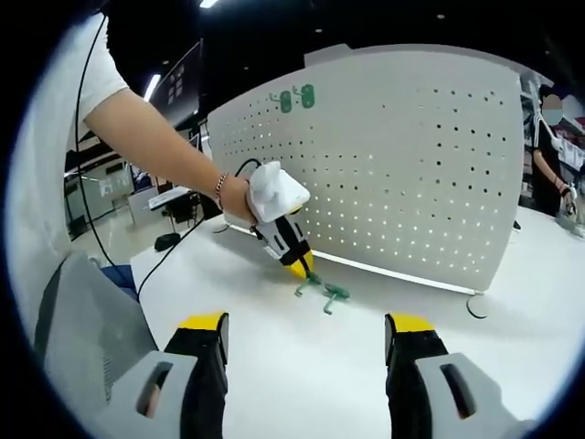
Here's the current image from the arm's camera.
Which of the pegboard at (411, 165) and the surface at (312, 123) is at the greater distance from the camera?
The surface at (312, 123), I'd say.

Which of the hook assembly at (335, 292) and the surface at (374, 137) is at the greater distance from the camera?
The hook assembly at (335, 292), I'd say.

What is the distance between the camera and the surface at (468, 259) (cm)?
The surface at (468, 259) sits about 21.9 centimetres away.

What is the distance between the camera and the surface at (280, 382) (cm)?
The surface at (280, 382) sits about 16.5 centimetres away.

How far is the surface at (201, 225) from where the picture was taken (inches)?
It's 25.3 inches away.

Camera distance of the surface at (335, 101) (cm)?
It's roughly 26.0 centimetres from the lens.

